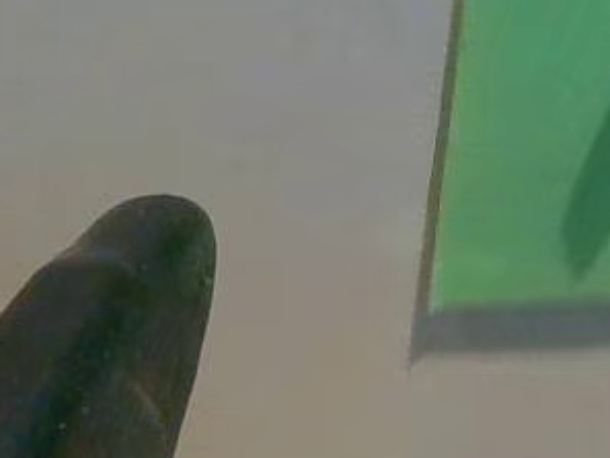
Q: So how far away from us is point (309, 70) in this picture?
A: It's about 25.5 cm away.
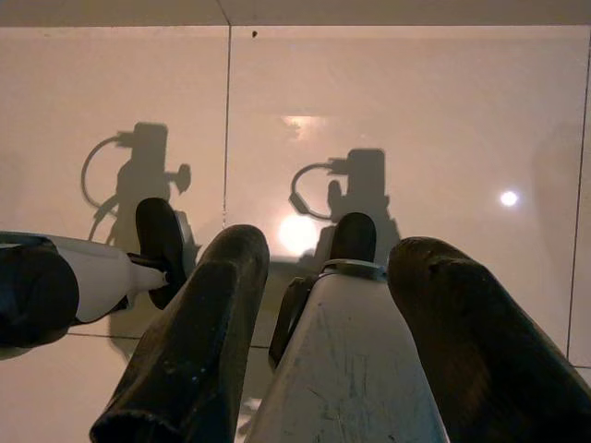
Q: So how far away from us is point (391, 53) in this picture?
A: It's about 59.9 cm away.
